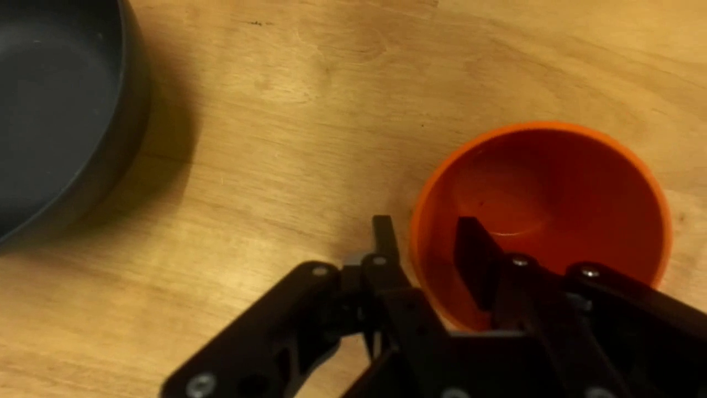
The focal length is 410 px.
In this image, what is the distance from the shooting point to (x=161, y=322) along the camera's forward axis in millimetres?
215

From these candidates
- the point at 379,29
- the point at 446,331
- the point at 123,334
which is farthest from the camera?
the point at 379,29

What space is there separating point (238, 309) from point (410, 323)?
0.149 metres

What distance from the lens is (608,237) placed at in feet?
0.578

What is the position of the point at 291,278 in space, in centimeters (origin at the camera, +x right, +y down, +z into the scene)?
(-1.8, 2.2, 11.6)

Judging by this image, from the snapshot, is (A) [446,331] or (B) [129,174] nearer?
(A) [446,331]

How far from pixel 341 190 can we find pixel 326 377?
0.098 metres

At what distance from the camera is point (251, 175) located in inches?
8.88

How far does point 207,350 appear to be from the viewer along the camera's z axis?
0.289 feet

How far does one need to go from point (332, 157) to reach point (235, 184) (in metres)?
0.056

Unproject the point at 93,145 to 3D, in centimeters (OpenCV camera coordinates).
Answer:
(-14.6, -3.1, 22.6)

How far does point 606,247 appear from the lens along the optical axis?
0.177 m

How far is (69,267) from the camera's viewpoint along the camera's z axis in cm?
22.0

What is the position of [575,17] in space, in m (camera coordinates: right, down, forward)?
(0.128, -0.106, 0.236)

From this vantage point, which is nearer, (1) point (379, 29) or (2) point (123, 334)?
(2) point (123, 334)

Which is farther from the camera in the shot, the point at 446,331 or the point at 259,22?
the point at 259,22

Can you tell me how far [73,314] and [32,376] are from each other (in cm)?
3.6

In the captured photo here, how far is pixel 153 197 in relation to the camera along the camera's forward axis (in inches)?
8.85

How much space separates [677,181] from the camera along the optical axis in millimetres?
221

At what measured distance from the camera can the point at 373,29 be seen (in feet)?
0.778

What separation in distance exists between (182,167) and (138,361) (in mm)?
105

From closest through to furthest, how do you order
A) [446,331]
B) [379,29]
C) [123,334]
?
[446,331] → [123,334] → [379,29]

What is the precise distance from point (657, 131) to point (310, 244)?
202 mm
